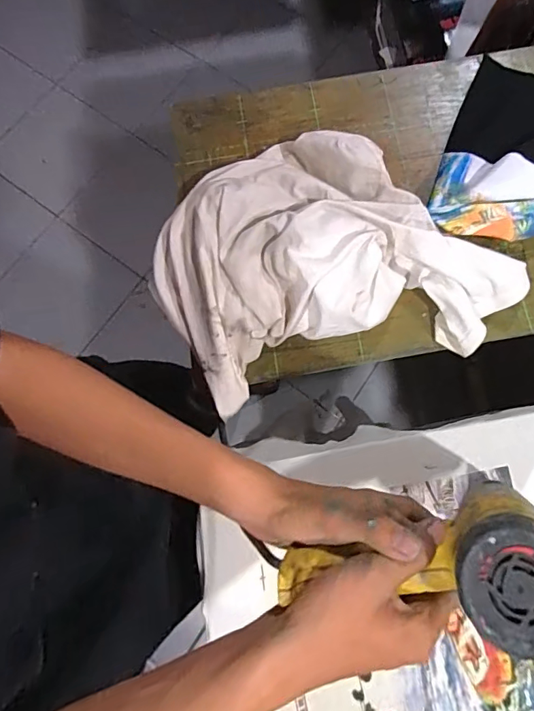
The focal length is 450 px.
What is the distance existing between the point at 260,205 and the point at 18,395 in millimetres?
273

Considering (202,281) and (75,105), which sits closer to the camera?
(202,281)

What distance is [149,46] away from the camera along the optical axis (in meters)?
1.66

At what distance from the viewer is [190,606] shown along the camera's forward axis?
529 mm

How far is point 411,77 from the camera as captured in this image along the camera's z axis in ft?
1.75

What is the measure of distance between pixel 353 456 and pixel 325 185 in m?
0.31

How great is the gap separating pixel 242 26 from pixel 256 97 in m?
1.33

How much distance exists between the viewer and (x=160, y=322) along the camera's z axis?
1.53 metres

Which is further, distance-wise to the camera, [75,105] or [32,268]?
[75,105]

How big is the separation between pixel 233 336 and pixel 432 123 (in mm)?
382

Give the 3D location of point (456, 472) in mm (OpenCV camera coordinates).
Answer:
(207, 119, 493)

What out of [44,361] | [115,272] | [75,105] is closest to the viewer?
[44,361]

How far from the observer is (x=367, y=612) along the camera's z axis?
1.010ft

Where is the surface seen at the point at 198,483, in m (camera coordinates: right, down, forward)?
(-0.048, 0.091, 0.384)

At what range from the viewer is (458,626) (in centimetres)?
48.3

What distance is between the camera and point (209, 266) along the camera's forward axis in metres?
0.48

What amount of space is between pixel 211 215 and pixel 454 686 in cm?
52.3

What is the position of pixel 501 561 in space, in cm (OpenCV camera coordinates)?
(13.8, 11.6, 27.2)

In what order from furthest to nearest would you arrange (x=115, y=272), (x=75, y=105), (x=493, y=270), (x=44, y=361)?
(x=75, y=105)
(x=115, y=272)
(x=493, y=270)
(x=44, y=361)

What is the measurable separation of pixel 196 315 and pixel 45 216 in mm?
1413

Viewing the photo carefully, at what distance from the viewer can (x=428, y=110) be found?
1.742ft

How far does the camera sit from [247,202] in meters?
0.47

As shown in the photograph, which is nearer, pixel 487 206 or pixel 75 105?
pixel 487 206
